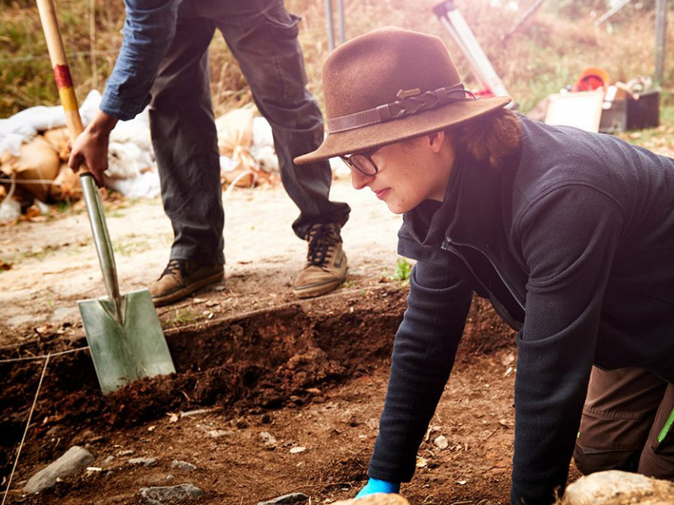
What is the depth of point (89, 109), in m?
5.957
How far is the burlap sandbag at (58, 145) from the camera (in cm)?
599.2
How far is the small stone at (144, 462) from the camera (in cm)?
235.9
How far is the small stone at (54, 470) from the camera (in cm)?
229.7
